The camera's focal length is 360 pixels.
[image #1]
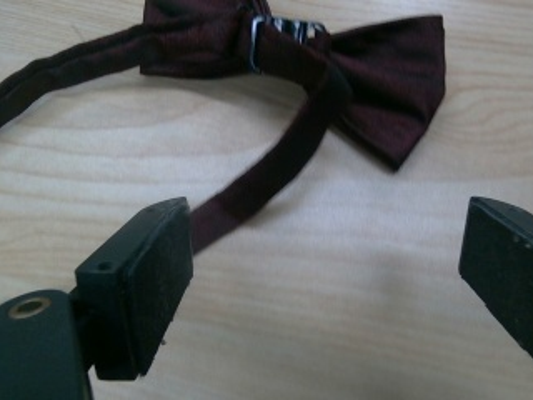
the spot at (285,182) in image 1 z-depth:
5.4 in
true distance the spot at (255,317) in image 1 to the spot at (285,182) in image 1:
2.0 in
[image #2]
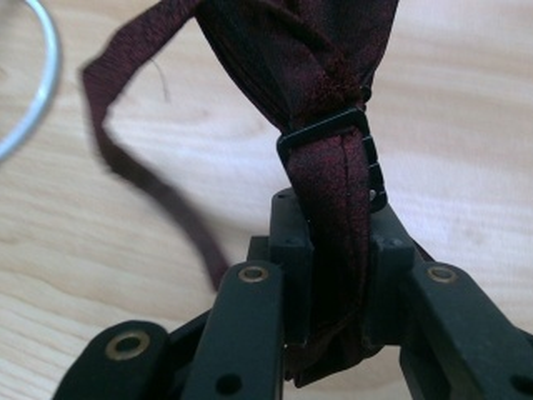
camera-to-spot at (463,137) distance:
7.0 in
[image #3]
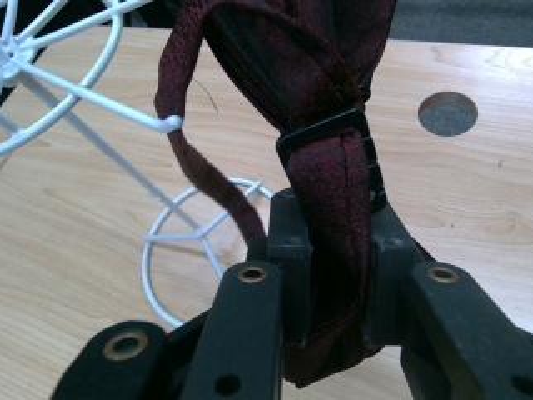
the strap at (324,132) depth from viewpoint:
3.0 in
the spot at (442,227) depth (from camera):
10.3 in
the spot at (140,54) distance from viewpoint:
19.1 in
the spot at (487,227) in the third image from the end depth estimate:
3.1 in
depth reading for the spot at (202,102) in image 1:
5.9 in
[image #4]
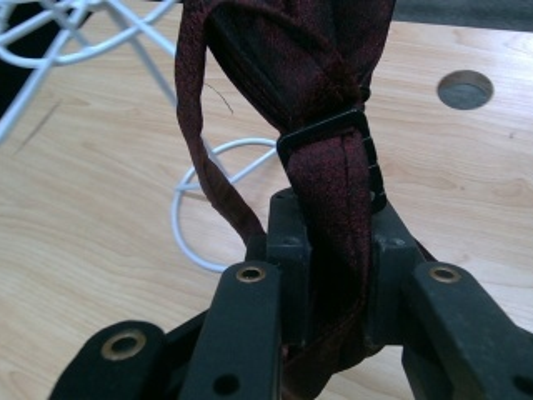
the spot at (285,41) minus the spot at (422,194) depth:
-8.4 in
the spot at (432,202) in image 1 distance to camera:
5.2 in
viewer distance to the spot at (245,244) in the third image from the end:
7.5 in
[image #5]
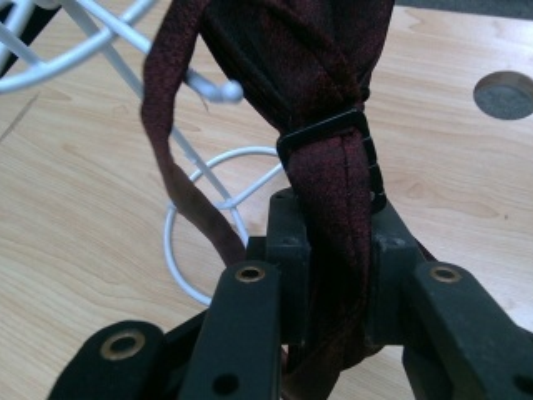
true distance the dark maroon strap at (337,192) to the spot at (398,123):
9.5 in
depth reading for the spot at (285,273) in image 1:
5.1 in
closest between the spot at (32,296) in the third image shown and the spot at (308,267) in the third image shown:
the spot at (308,267) in the third image shown
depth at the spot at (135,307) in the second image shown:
7.6 in
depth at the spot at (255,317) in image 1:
5.0 in
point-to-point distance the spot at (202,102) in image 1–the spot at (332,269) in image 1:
3.3 in
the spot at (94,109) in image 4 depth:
18.7 in
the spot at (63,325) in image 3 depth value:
13.1 in
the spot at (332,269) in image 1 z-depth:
5.1 in
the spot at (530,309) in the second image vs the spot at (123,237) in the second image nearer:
the spot at (530,309) in the second image
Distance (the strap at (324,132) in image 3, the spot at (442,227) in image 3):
8.7 in
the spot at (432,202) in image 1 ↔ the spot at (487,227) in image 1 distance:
2.1 in
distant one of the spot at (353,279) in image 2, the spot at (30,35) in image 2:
the spot at (30,35) in image 2
